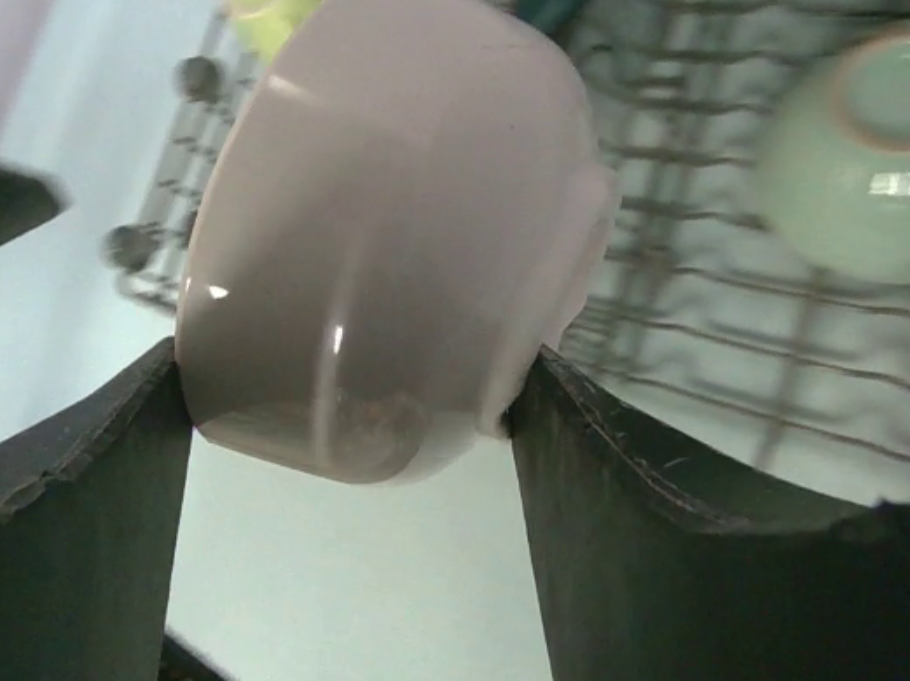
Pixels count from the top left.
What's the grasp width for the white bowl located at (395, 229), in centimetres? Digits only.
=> 6.6
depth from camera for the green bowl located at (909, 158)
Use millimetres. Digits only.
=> 281
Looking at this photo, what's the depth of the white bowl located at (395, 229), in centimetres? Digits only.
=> 11.5
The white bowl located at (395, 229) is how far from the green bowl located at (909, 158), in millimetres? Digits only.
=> 265
